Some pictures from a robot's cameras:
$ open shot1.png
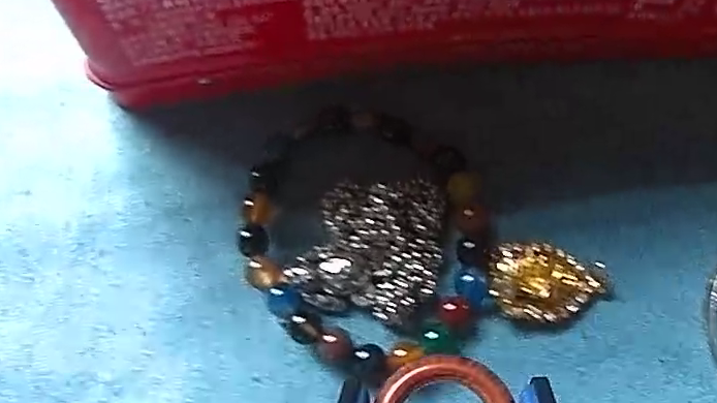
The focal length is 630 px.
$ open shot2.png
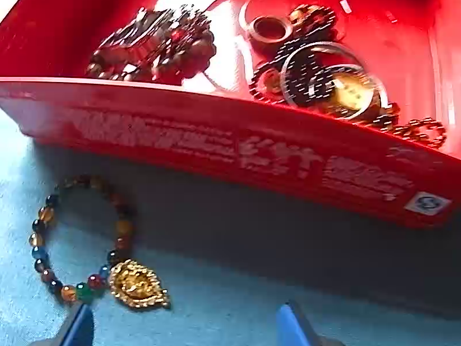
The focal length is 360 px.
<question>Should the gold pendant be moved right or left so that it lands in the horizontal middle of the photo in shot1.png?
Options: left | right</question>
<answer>left</answer>
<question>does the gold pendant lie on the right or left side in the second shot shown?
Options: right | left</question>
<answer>left</answer>
